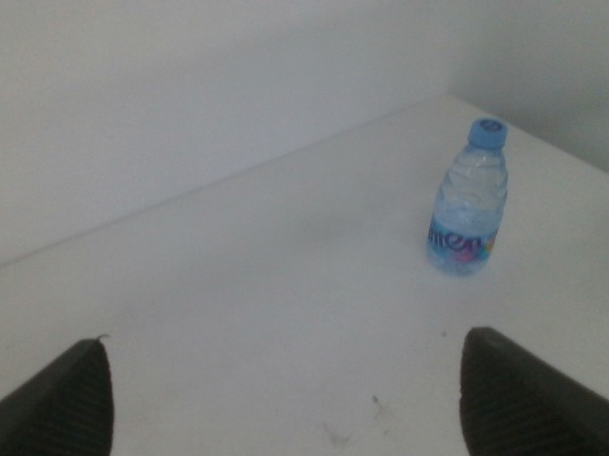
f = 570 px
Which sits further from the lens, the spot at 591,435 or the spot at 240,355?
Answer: The spot at 240,355.
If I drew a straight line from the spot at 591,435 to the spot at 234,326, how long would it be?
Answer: 48.9 centimeters.
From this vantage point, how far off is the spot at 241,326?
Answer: 55.1 centimeters.
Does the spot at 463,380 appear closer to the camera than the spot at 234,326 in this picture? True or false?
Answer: True.
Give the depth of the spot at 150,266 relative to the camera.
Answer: 61.5 centimeters.
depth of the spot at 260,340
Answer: 53.9 centimeters.
